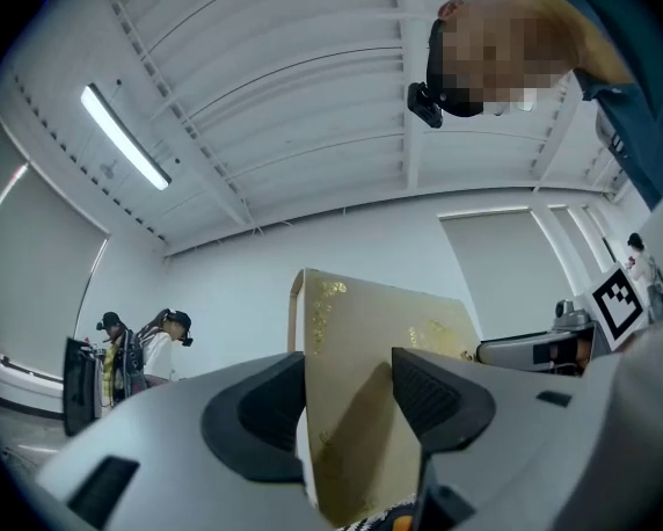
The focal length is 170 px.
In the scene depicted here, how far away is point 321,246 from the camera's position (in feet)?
5.693

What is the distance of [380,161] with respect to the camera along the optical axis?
143.7 centimetres

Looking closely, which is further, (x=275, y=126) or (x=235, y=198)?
(x=235, y=198)

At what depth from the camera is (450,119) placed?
39.06 inches

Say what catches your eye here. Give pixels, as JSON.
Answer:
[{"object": "book", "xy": [369, 369]}]

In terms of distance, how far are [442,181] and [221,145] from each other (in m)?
2.116

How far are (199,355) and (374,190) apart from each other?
249.2cm

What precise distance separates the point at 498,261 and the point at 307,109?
207.4 centimetres

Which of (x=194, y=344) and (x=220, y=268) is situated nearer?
(x=194, y=344)

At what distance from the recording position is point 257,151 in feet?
4.416

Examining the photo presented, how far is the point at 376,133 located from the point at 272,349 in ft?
6.570

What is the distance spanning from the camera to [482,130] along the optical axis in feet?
3.227

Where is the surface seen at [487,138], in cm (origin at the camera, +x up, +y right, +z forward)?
(120.3, 142.9, 103.5)

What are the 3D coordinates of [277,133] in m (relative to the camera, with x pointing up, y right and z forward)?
(1.074, -0.464, 1.217)

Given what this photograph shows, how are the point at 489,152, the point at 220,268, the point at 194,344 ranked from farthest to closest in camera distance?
the point at 220,268, the point at 194,344, the point at 489,152

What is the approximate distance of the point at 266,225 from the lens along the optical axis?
6.918 feet

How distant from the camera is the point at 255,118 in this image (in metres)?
1.086

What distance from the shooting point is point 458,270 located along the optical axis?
124.5 cm
